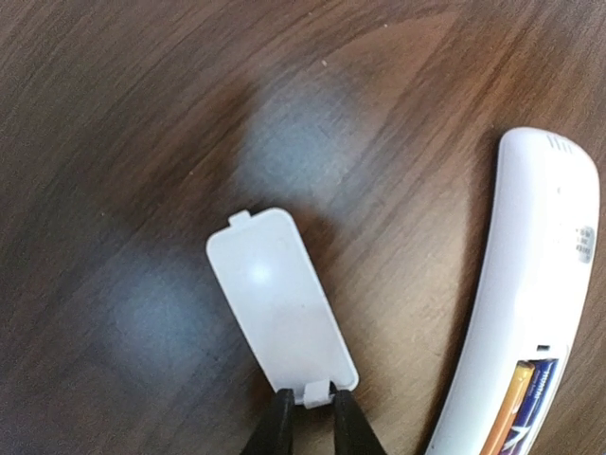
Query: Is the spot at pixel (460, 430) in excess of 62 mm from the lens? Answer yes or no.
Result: yes
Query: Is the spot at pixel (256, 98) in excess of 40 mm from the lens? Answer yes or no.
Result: yes
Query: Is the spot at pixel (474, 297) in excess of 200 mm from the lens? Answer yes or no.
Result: no
